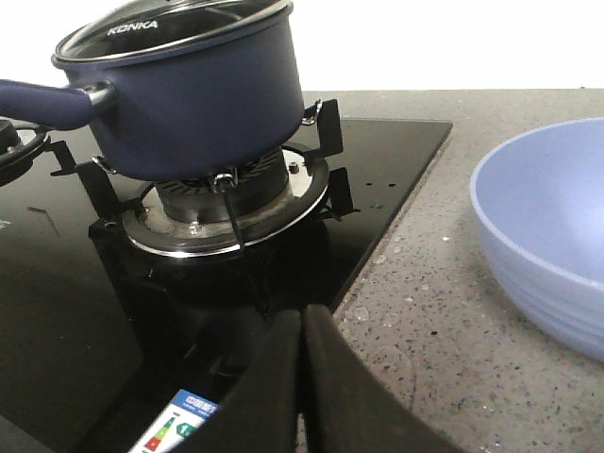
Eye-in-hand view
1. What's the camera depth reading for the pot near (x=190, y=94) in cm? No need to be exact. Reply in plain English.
Somewhere near 27cm.
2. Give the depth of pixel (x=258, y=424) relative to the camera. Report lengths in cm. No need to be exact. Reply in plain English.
Somewhere near 7cm.
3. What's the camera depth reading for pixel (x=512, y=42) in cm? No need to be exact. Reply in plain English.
That's 50cm.
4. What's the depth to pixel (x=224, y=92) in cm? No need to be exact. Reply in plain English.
That's 28cm.
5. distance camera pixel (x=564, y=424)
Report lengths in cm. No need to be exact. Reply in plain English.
About 19cm.
